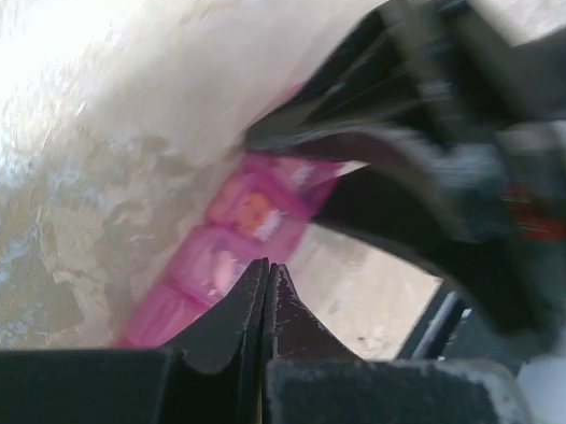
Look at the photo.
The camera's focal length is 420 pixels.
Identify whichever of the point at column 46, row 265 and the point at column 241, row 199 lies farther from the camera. The point at column 241, row 199.
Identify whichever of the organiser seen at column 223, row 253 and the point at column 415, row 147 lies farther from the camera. The organiser seen at column 223, row 253.
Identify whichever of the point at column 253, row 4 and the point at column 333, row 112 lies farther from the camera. The point at column 253, row 4.
